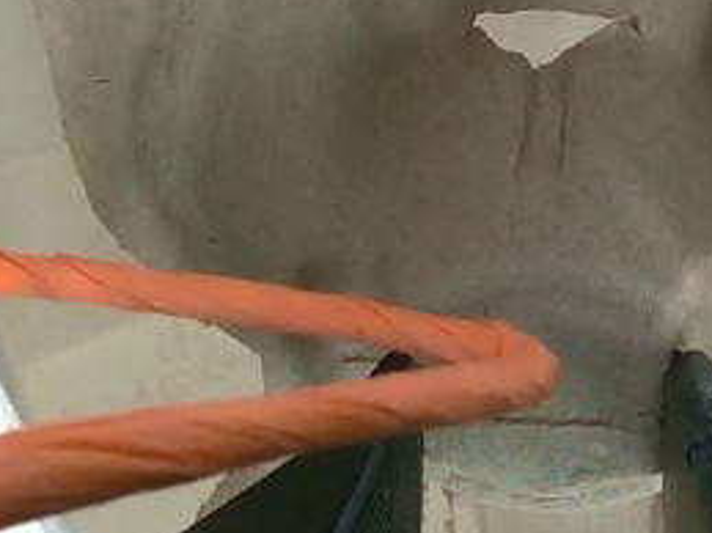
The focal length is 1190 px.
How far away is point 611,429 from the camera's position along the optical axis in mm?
145

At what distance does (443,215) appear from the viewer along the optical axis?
144mm

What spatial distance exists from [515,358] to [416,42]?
0.04m

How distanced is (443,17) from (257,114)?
0.03m

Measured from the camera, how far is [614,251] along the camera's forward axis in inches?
5.48

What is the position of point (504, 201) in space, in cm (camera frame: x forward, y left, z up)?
(14.3, -1.8, 0.8)

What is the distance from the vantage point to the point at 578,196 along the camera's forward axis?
14.1 cm

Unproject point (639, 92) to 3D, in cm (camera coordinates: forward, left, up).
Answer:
(14.1, -3.4, 2.1)

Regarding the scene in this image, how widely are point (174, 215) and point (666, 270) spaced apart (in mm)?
57

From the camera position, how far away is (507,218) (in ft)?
0.47

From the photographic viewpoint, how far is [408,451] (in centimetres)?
11.5

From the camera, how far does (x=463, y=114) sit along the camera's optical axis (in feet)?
0.47

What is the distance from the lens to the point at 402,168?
145 millimetres

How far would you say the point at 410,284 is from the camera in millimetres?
144

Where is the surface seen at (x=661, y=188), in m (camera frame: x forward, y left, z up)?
(0.139, -0.037, 0.009)
